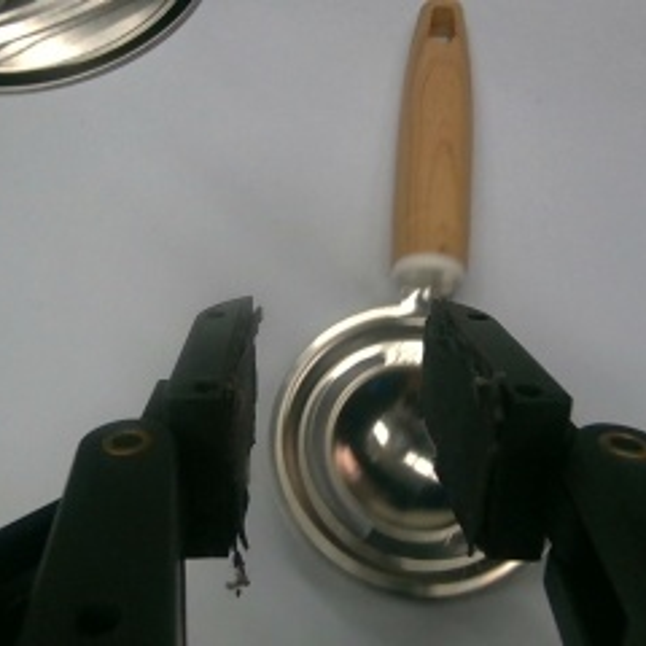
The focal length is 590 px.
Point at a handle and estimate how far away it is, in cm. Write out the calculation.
Location: (434, 138)
Edges: (400, 145), (470, 149)
Size in pixels = √((470 − 400)² + (149 − 145)²) = 70 px
Real size ≈ 2.1 cm
Distance from the camera = focal length × real size / size in pixels = 590 × 2.1 / 70 = 17.7 cm
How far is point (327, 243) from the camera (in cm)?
18.5
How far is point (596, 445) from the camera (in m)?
0.071
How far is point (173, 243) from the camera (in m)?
0.188
